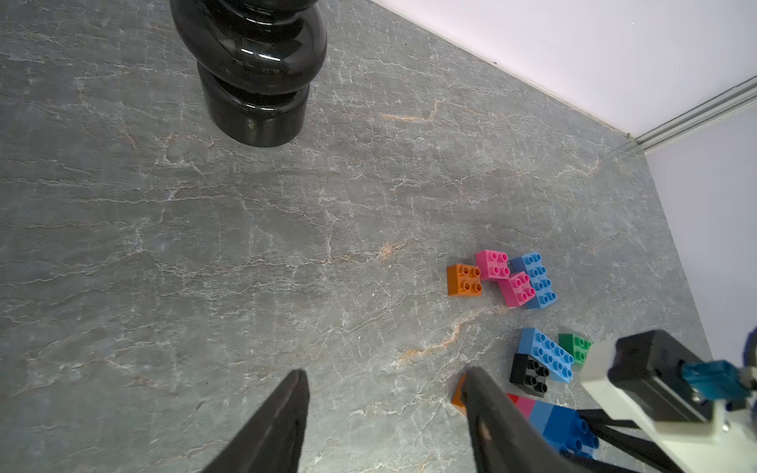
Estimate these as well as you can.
Depth reading at the black pot?
[1] 0.294 m [2] 0.183 m [3] 0.471 m
Answer: [2] 0.183 m
Planning a pinch grasp on the pink square at (490, 260): how wide is it?
[1] 0.016 m [2] 0.024 m [3] 0.038 m
Answer: [3] 0.038 m
Can you measure the black pot at (256, 43) to the pink square at (490, 260)?
[1] 0.649 m [2] 0.137 m [3] 0.298 m
Answer: [3] 0.298 m
